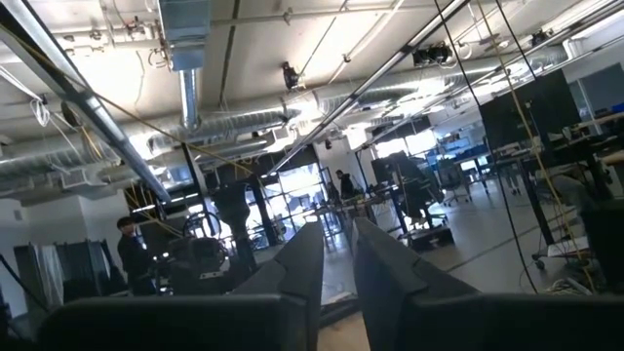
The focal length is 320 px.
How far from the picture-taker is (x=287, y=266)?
2.77 inches

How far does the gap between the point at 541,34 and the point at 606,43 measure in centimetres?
91.7

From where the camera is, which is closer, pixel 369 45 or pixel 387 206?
pixel 369 45

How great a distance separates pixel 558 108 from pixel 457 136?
116.41 inches

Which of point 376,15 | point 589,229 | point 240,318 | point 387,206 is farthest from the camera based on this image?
point 387,206

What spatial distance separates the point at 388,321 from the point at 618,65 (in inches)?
264.86

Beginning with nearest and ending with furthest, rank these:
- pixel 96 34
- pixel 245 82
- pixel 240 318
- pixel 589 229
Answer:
pixel 240 318, pixel 589 229, pixel 96 34, pixel 245 82

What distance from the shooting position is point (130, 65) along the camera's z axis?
309.6 centimetres

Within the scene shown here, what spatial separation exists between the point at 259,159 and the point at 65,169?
2.68 metres

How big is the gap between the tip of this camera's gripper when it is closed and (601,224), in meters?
2.76

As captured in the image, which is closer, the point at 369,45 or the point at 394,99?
the point at 369,45

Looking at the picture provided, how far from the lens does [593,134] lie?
2.38m

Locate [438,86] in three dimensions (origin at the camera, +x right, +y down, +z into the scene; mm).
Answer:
(2210, -1596, 5459)

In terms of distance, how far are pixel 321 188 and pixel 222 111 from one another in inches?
76.54

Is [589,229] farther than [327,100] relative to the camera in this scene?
No

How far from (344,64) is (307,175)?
5.981 feet

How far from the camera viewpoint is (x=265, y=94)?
4.69 meters

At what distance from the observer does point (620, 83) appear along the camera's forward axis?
4.67 metres

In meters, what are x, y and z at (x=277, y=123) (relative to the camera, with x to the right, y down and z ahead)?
(-0.517, -0.838, 4.832)

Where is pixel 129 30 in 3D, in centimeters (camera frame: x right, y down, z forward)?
(-159.3, -129.1, 273.4)

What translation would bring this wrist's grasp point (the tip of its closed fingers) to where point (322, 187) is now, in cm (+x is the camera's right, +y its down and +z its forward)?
(17.1, 13.9, 507.8)

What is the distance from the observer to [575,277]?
242.1 cm

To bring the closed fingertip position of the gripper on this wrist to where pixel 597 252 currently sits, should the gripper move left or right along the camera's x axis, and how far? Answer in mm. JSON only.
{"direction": "right", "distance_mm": 1952}

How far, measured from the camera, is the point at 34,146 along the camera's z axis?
3729 mm

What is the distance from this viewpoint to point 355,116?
18.185ft

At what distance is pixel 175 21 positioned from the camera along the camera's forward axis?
229.6 cm

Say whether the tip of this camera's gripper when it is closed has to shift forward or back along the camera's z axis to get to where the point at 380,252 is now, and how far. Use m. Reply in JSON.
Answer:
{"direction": "back", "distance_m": 0.032}
